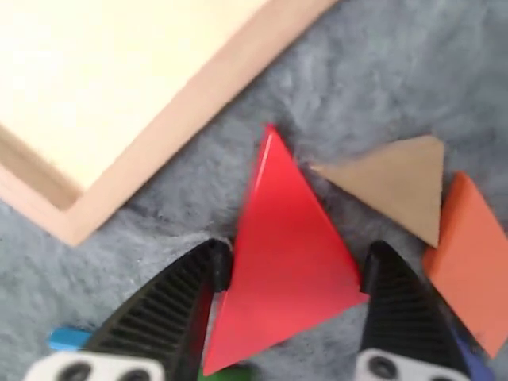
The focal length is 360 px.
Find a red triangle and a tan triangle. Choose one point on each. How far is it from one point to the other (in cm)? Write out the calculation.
Red triangle: at (282, 263), depth ≈ 11.1 cm
Tan triangle: at (393, 186), depth ≈ 10.0 cm
Offset across the image ≈ 3.8 cm
Depth offset = 11.1 - 10.0 = 1.1 cm
Straight-line distance = √(offset across the image² + depth offset²) = √(3.8² + 1.1²) = 4.0 cm
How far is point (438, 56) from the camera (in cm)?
8.9
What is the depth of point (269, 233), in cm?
10.6
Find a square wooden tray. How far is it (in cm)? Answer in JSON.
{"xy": [159, 135], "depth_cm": 9.2}
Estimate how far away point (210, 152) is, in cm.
10.4
